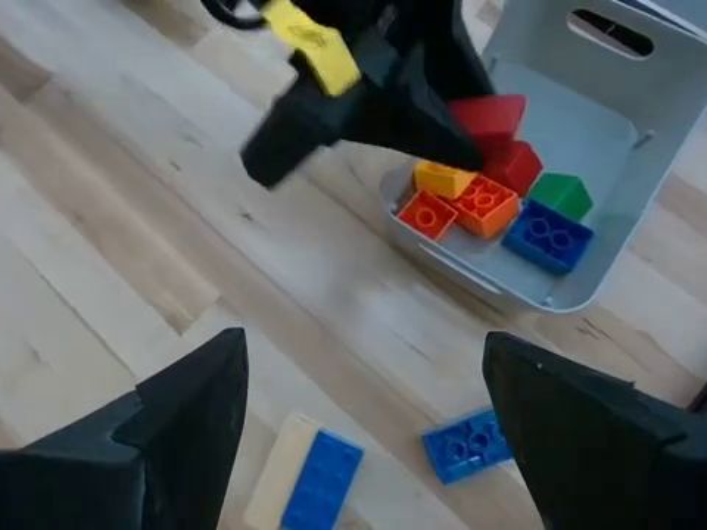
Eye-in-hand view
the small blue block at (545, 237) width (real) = 0.048 meters
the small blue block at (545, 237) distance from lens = 0.327 meters
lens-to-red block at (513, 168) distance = 0.341 meters
